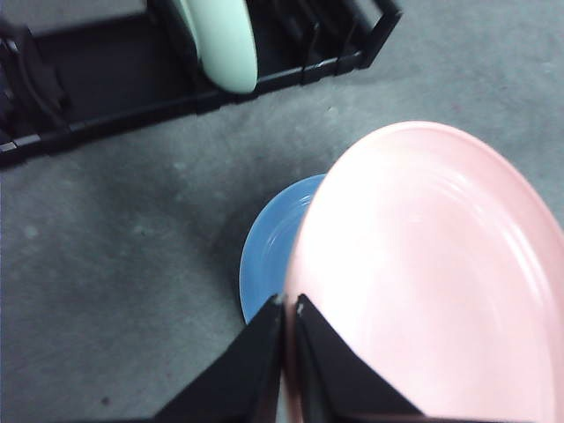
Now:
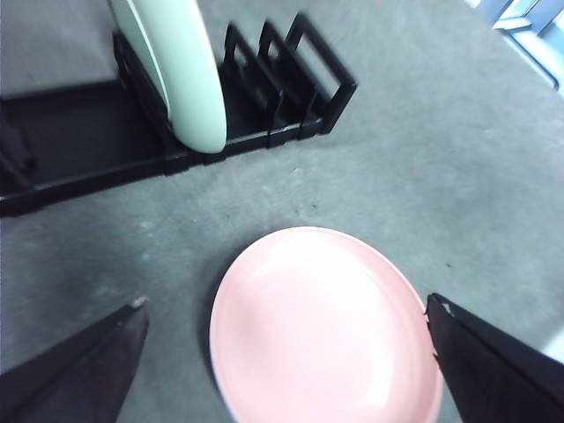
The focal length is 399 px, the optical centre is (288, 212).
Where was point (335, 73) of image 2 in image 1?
[376, 1]
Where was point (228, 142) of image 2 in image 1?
[260, 79]
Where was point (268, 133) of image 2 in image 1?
[302, 69]
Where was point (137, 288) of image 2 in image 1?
[171, 228]
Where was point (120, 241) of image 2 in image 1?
[154, 181]
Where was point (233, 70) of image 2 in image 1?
[267, 0]
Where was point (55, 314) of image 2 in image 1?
[96, 250]
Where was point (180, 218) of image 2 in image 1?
[211, 160]
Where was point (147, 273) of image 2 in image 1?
[181, 214]
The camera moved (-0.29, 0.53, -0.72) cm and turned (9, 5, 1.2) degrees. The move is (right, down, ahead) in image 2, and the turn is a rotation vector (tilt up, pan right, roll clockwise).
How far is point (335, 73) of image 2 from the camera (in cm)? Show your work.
Same point in image 1: (376, 1)
Lens distortion: small
With the camera's turn undone = (376, 1) rotated by (-9, -5, -1.2) degrees = (332, 77)
Shift in y = 77 - 73 = 4 px, too small to triangulate
Estimated depth ≈ 44.0 cm
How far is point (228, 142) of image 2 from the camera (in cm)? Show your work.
Same point in image 1: (260, 79)
Lens distortion: small
With the camera's turn undone = (260, 79) rotated by (-9, -5, -1.2) degrees = (224, 146)
Shift in x = 224 - 228 = -4 px, too small to triangulate
Estimated depth ≈ 40.7 cm
